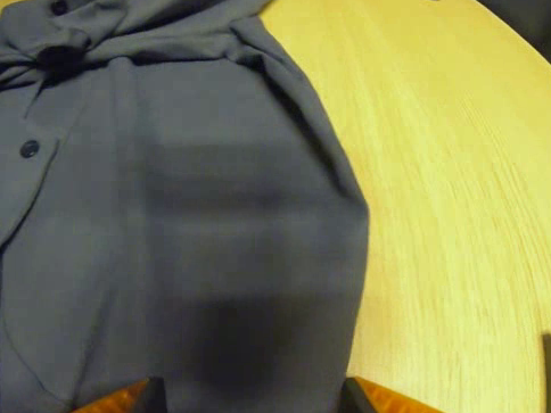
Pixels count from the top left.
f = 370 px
Input: Between pixel (303, 264) and pixel (329, 190), which is nearer the lens? Reply in plain English.
Output: Pixel (303, 264), by the look of it.
Input: Pixel (359, 6) is how far from the camera, in centimetres? Reply in plain English.
Output: 37.5 cm from the camera.
Input: Which one is farther, camera-wise: pixel (189, 99) or pixel (508, 204)? Reply in plain English.
Output: Pixel (189, 99) is further away.
Input: Give the depth of pixel (440, 196) relative to the camera. (Unit: centimetres) Reply in plain English.
Output: Depth: 19.0 cm.
Input: How far into the scene is pixel (387, 171), counting from the camera, in centimetres? Reply in plain English.
Output: Its depth is about 19.9 cm.
Input: How far apart, point to point, are pixel (440, 196) and pixel (359, 6), in centimetres? Reply in plain English.
Output: Somewhere around 32.7 cm.
